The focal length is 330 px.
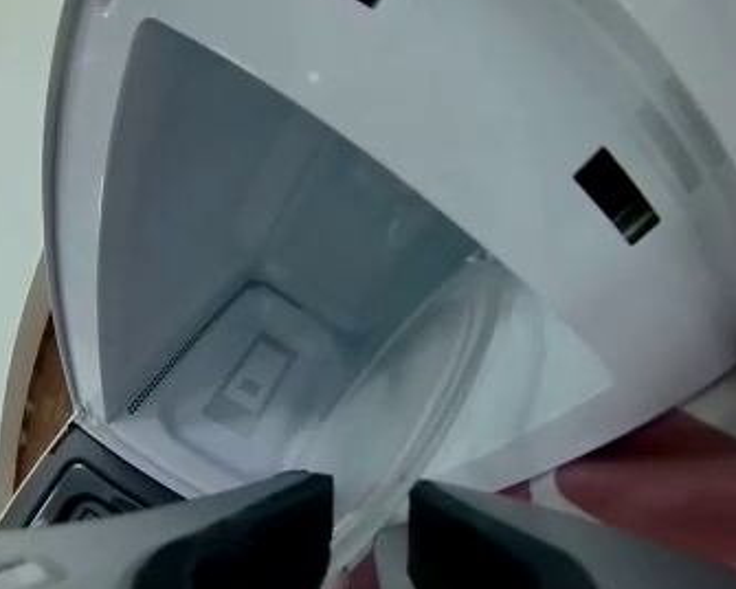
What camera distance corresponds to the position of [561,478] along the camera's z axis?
121 mm

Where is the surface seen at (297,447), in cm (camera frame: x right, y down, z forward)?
(-7.5, 16.1, 32.6)

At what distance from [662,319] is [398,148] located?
0.089 meters

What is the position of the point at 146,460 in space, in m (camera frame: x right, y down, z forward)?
(-0.187, 0.137, 0.229)

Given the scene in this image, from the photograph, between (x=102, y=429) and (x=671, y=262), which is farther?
(x=102, y=429)

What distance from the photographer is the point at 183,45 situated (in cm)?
8.7

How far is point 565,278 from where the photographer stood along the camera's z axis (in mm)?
81

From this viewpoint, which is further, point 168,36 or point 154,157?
point 154,157

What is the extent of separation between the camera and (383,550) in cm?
19.2

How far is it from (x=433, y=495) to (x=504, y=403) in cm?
7.0

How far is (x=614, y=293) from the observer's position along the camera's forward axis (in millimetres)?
79

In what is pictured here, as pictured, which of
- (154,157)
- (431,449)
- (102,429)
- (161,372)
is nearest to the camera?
(154,157)

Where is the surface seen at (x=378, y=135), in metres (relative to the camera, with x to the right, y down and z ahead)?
(0.002, -0.037, 0.074)

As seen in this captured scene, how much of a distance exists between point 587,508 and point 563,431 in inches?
1.37

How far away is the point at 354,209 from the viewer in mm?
357

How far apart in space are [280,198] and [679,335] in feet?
1.182

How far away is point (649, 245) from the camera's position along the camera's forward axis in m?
0.069

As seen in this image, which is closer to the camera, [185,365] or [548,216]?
[548,216]

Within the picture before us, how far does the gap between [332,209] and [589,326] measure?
314mm

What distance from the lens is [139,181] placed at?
11.8 cm

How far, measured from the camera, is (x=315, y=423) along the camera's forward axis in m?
0.349

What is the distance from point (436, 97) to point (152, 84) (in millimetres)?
93

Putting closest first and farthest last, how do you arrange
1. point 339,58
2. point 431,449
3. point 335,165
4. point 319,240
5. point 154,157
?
1. point 339,58
2. point 154,157
3. point 431,449
4. point 335,165
5. point 319,240
